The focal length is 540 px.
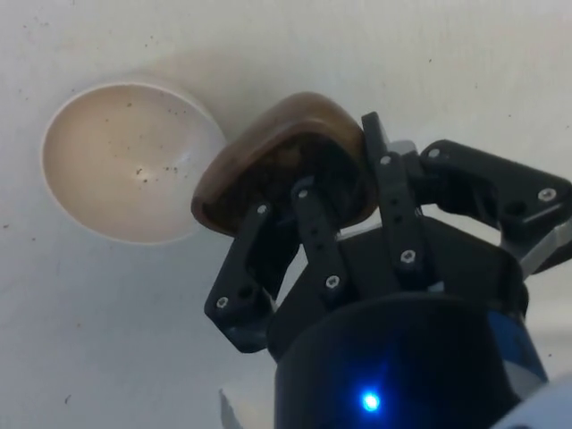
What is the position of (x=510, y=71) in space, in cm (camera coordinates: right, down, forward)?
(15.9, -10.9, 39.2)

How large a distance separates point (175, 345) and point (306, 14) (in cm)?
32.6

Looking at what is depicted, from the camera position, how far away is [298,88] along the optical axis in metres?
0.38

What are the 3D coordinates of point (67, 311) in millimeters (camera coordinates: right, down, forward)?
(-194, 77, 483)

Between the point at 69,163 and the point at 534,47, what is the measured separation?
327mm

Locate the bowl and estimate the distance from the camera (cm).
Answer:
[117, 161], 39.5 cm

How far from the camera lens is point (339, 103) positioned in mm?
393

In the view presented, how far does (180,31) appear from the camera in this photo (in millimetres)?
353

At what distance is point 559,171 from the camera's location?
447 mm

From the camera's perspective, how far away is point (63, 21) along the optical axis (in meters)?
0.34

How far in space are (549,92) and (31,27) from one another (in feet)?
1.18

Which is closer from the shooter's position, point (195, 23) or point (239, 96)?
point (195, 23)

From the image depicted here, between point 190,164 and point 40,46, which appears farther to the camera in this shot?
point 190,164

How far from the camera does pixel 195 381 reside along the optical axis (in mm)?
556

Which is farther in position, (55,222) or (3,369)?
(3,369)

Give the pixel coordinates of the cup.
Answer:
(267, 157)

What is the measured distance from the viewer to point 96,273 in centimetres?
46.2

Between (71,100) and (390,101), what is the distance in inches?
8.47

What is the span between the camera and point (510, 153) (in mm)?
432
